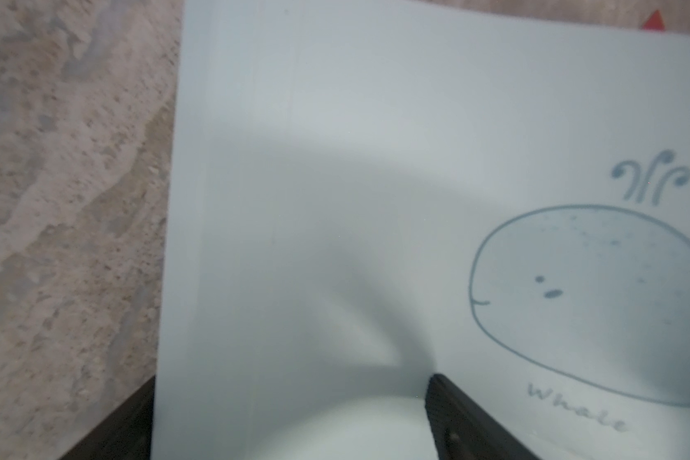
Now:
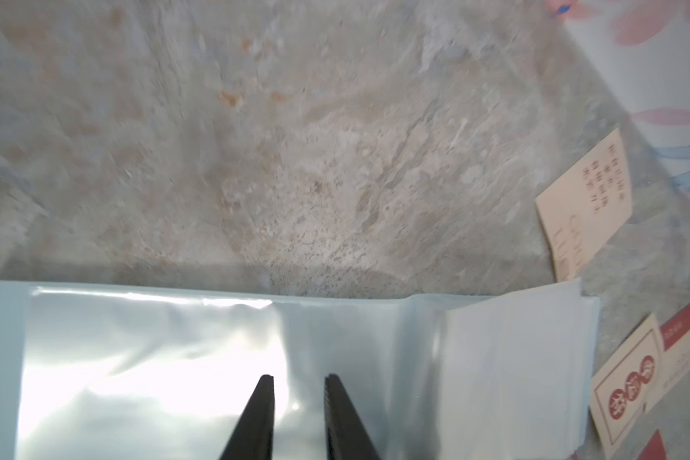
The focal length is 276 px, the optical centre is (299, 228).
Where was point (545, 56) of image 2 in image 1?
out of view
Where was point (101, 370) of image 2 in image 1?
out of view
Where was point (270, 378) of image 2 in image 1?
moved
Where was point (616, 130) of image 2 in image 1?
out of view
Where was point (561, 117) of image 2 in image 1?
out of view
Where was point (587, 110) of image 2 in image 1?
out of view
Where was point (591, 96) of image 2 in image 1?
out of view
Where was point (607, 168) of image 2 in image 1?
out of view
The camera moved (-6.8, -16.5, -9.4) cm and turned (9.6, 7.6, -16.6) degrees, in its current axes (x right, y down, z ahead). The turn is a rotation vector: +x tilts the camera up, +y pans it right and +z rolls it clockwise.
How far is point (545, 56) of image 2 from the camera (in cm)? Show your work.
Same point in image 1: out of view, so can't triangulate
Depth ~ 22.8 cm
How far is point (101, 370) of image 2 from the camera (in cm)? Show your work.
Same point in image 1: out of view, so can't triangulate
Depth ~ 12.5 cm
